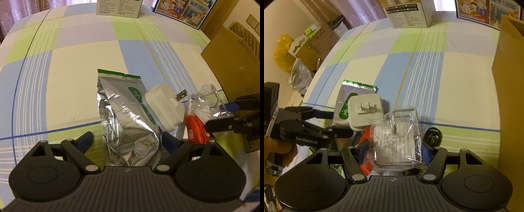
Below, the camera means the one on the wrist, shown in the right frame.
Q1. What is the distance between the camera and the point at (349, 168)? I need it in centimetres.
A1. 6.4

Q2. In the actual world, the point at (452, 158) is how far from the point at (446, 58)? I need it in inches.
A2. 8.9

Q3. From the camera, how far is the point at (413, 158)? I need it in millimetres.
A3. 122

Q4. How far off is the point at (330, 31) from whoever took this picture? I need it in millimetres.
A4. 938

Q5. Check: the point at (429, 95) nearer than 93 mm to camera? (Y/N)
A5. N

